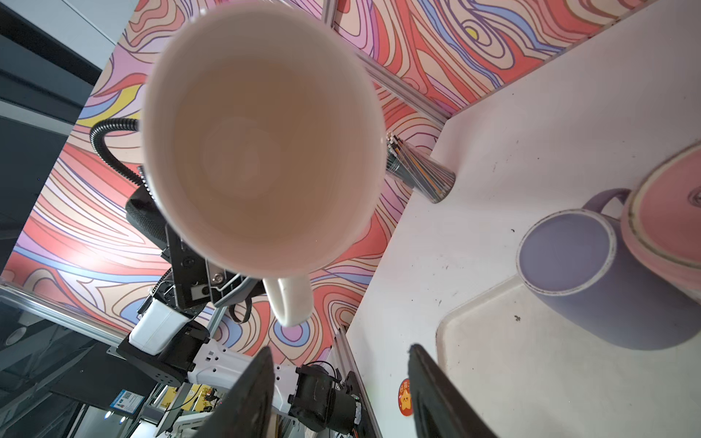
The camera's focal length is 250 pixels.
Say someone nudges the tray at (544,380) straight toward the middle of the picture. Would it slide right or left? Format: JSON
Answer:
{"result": "left"}
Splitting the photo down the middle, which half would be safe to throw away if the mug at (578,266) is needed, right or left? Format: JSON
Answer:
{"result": "left"}
